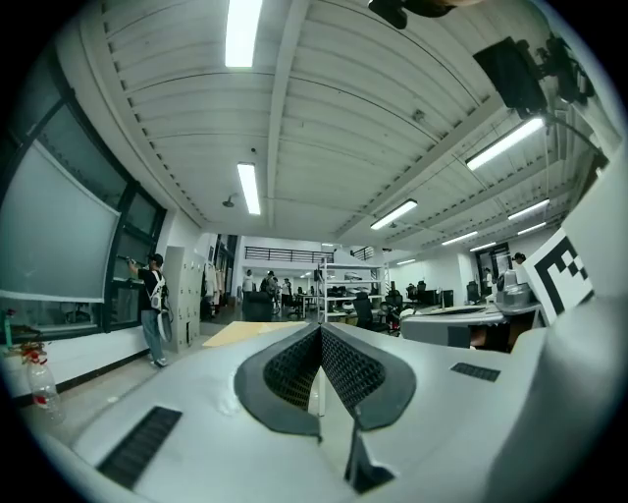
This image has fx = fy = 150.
Between point <426, 178> and point <273, 235>, what's closest to the camera?
a: point <273, 235> b: point <426, 178>
b: point <426, 178>
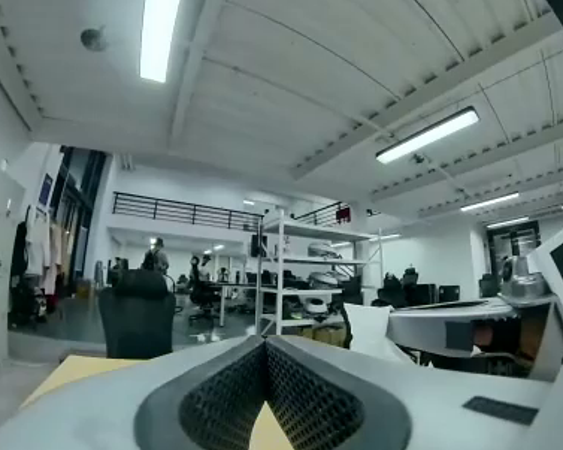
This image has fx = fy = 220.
Between point <129, 347> and point <317, 313>, what's closest to the camera?
a: point <129, 347> b: point <317, 313>
a: point <129, 347>
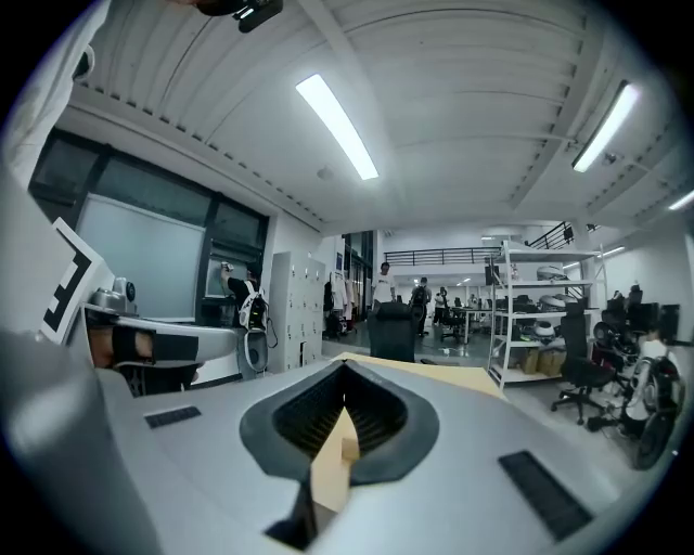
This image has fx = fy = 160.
Between point <294, 180> and point <440, 261>, what's closest to the camera?
a: point <294, 180> b: point <440, 261>
a: point <294, 180>
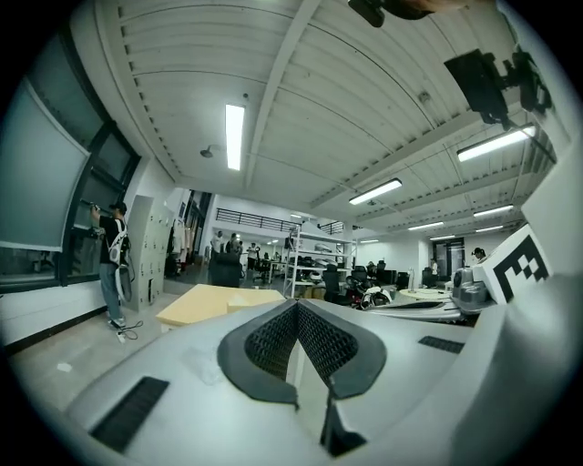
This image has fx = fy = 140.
Between point <325, 134> and point <173, 287>, what's closest to the camera?
a: point <325, 134> b: point <173, 287>
a: point <325, 134>
